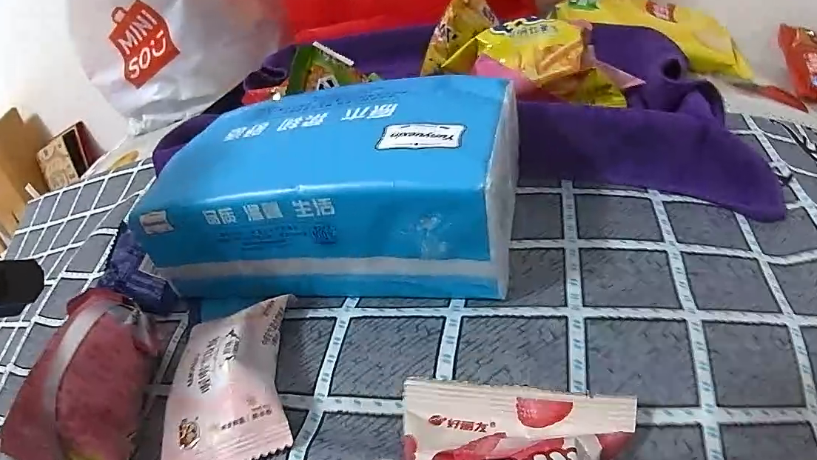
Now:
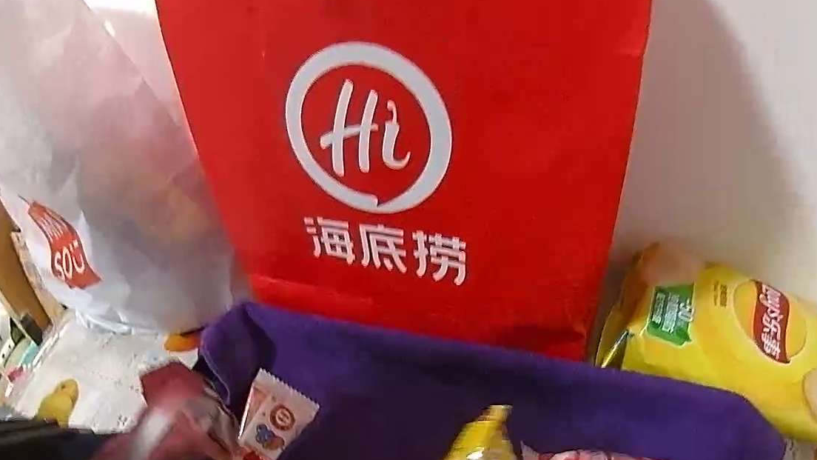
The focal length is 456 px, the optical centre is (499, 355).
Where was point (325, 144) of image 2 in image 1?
out of view
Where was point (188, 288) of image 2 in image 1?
[245, 56]
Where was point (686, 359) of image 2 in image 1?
[596, 14]
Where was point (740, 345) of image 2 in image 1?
[636, 12]
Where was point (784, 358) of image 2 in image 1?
[673, 20]
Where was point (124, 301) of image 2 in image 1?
[193, 69]
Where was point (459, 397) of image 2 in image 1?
hidden
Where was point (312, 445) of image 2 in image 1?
hidden
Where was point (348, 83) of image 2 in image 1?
out of view
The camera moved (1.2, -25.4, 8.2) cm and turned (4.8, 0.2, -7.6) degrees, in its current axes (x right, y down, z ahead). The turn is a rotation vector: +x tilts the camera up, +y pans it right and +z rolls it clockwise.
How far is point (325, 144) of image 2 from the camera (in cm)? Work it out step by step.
Match in image 1: out of view, so can't triangulate
Estimated depth ≈ 18.3 cm
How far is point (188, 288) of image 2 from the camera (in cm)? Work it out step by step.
Match in image 1: (245, 56)
Lens distortion: too large to triangulate
Estimated depth ≈ 27.0 cm
